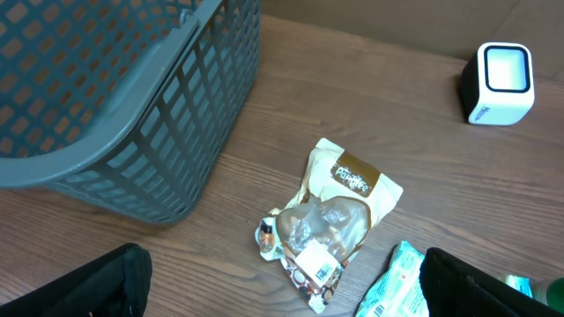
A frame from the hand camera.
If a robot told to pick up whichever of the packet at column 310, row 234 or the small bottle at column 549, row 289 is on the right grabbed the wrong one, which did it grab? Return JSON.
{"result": "the packet"}
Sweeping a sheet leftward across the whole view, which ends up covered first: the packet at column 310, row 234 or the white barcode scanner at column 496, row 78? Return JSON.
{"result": "the white barcode scanner"}
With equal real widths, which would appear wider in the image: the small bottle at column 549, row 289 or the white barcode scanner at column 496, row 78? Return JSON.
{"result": "the small bottle"}
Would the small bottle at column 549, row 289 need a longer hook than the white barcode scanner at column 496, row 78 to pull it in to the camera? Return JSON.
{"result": "no"}
